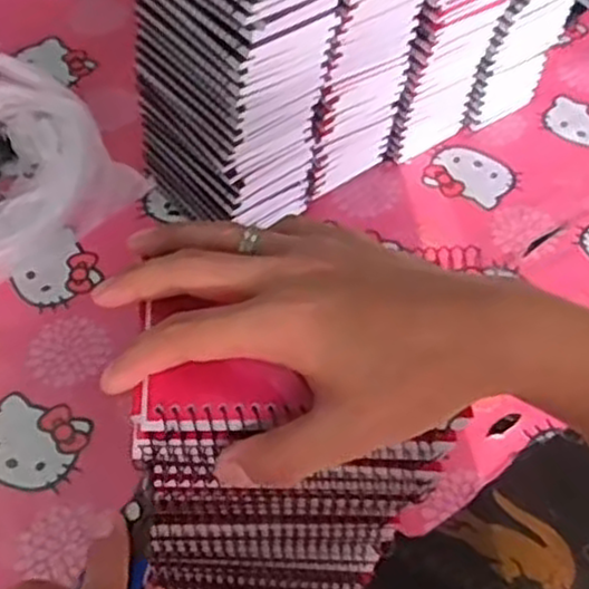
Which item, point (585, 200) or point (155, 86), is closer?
point (155, 86)

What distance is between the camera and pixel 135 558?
33.5 cm

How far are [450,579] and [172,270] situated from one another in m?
0.364

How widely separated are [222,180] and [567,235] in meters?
0.343

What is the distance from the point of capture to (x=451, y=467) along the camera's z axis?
636 millimetres

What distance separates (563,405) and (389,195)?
0.499 m

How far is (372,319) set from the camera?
1.016 ft

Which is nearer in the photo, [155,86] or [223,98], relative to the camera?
[223,98]

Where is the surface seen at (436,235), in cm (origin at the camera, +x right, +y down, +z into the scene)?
(13.1, -5.5, 77.9)

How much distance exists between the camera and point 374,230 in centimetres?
78.5

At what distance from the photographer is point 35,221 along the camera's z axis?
68.2 centimetres

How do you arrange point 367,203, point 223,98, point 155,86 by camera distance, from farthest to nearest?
point 367,203
point 155,86
point 223,98

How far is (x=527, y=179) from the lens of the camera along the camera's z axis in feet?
2.747

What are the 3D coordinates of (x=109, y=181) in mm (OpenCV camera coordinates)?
(-174, -106, 755)

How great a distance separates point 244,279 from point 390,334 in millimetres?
63

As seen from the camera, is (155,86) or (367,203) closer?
(155,86)

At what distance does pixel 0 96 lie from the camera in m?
0.790

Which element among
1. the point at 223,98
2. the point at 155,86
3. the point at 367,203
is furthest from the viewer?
the point at 367,203

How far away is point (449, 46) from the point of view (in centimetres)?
73.8

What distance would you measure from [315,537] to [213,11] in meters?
0.353

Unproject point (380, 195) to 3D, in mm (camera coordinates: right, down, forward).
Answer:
(82, -96, 805)

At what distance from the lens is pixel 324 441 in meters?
0.306

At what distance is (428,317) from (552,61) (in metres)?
0.724
